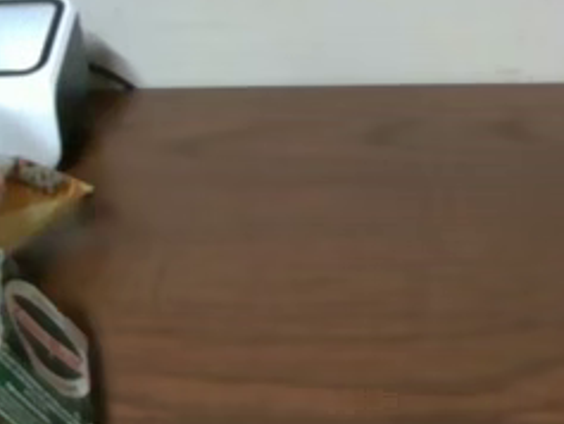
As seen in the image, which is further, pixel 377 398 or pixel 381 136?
pixel 381 136

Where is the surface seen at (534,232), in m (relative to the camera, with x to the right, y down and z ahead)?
(0.139, 0.011, 0.420)

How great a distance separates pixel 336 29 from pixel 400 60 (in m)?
0.055

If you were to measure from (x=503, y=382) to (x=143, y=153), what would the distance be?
30.2 centimetres

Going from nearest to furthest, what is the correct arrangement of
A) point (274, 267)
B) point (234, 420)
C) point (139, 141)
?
1. point (234, 420)
2. point (274, 267)
3. point (139, 141)

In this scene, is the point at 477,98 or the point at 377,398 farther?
the point at 477,98

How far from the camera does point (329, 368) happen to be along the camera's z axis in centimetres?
34.2

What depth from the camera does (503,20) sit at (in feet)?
1.866

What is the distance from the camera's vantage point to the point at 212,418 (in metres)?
0.323

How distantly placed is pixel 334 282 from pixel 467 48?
10.74 inches

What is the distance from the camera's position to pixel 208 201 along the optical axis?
472mm

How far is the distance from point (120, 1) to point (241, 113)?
12.9cm

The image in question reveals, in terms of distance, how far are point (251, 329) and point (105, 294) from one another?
0.275 feet

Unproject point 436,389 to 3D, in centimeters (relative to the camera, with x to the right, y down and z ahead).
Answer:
(6.6, 7.5, 32.6)

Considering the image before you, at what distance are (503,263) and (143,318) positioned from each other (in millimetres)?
185

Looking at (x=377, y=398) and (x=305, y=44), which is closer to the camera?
(x=377, y=398)

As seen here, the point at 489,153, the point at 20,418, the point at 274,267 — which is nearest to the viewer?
the point at 20,418

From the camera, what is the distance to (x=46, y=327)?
0.326 metres

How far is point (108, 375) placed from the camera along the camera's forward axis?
351mm

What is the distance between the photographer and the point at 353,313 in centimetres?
37.3

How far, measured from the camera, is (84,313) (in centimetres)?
39.0

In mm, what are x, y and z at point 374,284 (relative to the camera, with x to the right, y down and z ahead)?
(47, 37, 390)

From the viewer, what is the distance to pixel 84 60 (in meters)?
0.575
